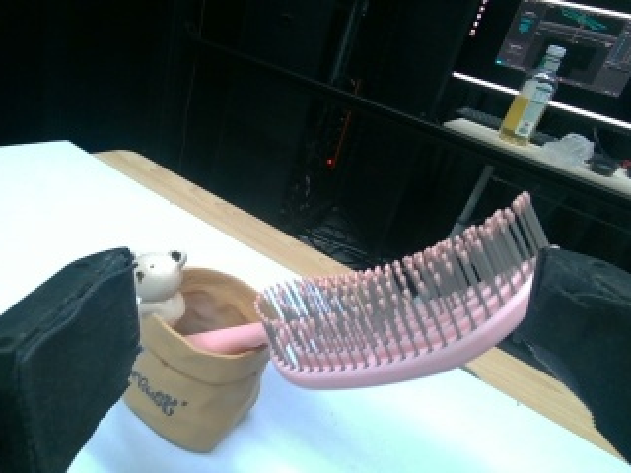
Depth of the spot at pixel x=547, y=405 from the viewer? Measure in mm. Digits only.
393
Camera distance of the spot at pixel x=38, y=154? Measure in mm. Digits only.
497
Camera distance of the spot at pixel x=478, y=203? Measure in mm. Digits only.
1574
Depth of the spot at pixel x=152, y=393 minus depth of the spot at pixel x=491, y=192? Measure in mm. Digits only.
-1327
